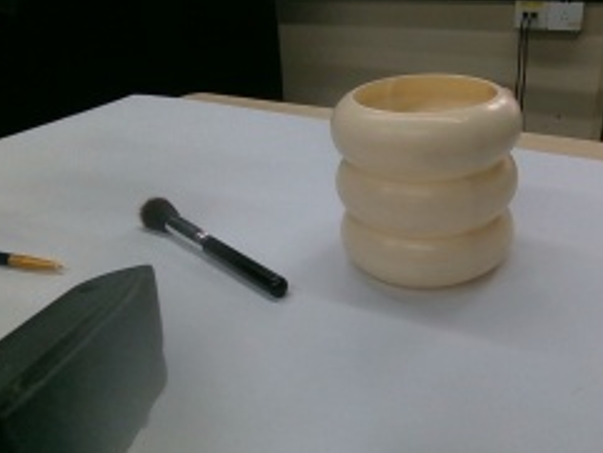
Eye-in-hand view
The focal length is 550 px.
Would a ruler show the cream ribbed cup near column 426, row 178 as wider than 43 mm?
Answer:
yes
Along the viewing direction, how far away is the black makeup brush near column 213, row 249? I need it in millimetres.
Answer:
335 mm
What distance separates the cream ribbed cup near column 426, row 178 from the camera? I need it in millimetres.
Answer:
268 mm
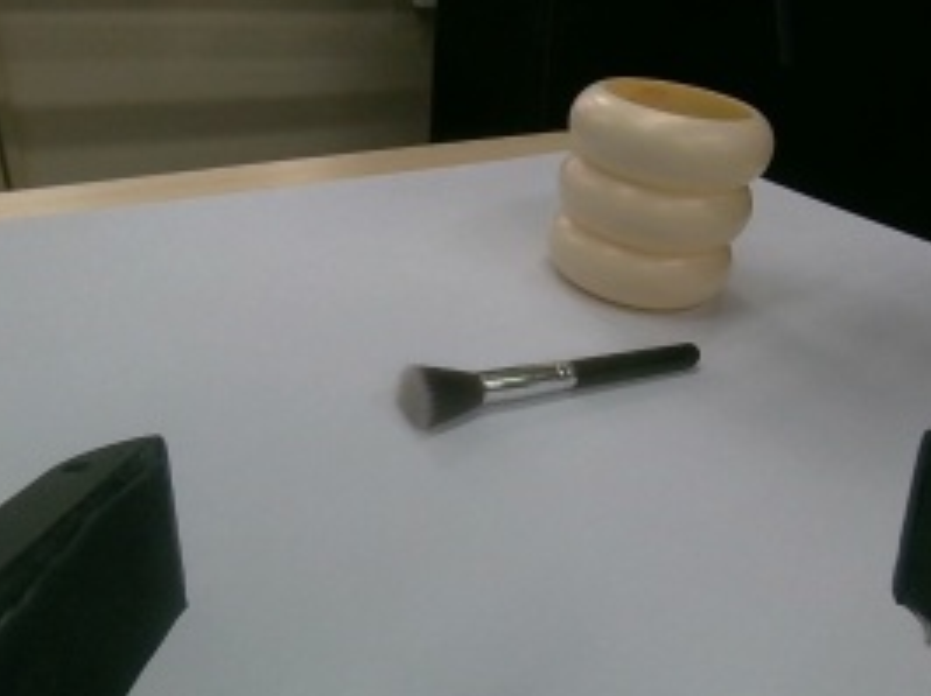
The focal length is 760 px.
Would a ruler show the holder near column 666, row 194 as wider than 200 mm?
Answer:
no
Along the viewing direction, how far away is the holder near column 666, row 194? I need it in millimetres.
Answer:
365 mm
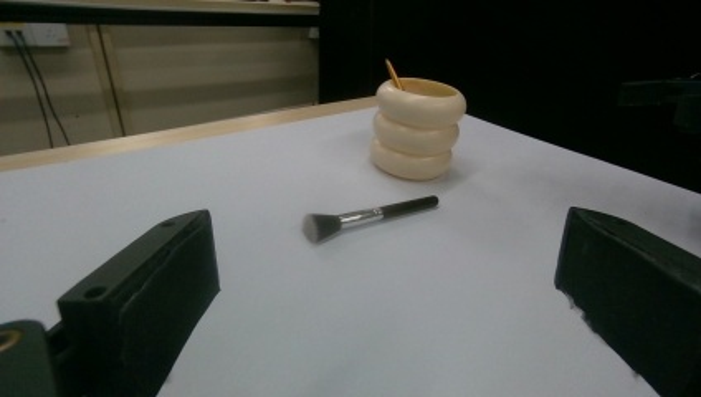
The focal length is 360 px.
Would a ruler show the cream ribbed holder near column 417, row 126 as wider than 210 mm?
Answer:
no
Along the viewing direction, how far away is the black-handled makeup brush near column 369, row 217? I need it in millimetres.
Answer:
332 mm
